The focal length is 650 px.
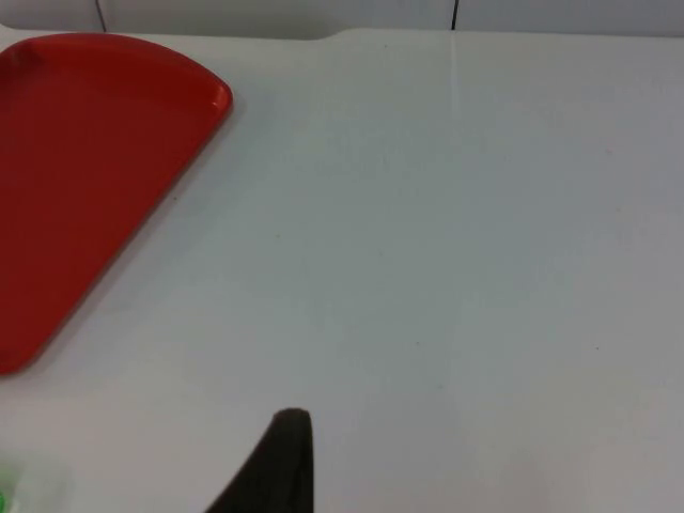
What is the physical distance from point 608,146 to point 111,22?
55.0 cm

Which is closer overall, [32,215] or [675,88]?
[32,215]

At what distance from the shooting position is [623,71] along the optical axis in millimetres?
669

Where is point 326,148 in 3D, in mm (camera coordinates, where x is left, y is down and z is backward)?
(13, -116, -595)

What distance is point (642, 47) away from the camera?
2.284 feet

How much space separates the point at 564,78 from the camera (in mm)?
661

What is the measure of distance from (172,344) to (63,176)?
210 millimetres

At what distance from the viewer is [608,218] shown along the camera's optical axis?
1.754 feet

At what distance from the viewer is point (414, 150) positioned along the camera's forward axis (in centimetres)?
59.2

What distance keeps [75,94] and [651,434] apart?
1.899ft

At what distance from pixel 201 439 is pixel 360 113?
1.158 feet

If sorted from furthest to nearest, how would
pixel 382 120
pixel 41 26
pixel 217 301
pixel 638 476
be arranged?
pixel 41 26, pixel 382 120, pixel 217 301, pixel 638 476

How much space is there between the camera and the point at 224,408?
42.6 cm

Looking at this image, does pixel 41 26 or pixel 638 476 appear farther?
pixel 41 26

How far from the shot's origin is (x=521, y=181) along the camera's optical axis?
0.564 metres

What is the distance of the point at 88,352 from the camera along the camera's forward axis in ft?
1.493

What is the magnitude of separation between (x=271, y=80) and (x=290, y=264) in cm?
24.8

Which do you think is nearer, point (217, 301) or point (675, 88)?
point (217, 301)

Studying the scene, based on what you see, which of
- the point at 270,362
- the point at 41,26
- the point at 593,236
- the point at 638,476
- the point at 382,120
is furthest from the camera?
the point at 41,26

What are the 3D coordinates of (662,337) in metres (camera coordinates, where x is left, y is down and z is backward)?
(-0.225, 0.043, -0.460)

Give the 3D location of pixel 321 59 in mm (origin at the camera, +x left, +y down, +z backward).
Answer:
(20, -227, -686)

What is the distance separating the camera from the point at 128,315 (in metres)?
0.475

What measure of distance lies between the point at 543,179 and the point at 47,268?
0.411m
